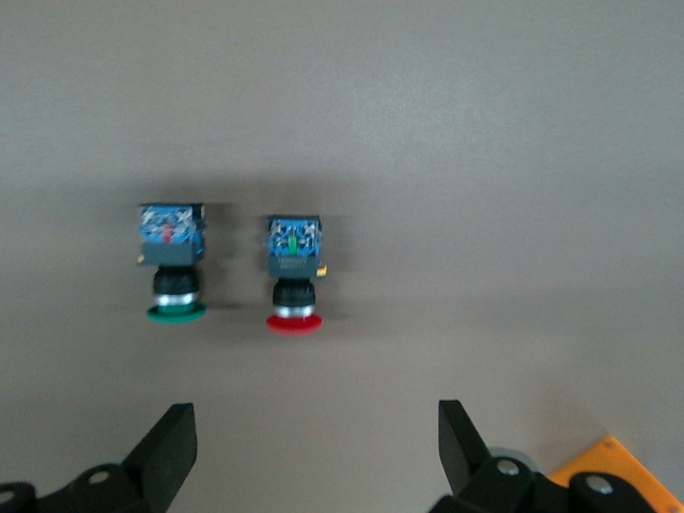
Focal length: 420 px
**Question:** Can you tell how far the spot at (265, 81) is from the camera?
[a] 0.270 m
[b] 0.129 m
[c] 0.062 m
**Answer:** [a] 0.270 m

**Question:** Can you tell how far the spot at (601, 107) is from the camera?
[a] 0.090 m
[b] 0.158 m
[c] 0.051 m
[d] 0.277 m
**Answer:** [d] 0.277 m

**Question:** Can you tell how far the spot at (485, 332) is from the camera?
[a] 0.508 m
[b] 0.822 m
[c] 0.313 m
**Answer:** [c] 0.313 m

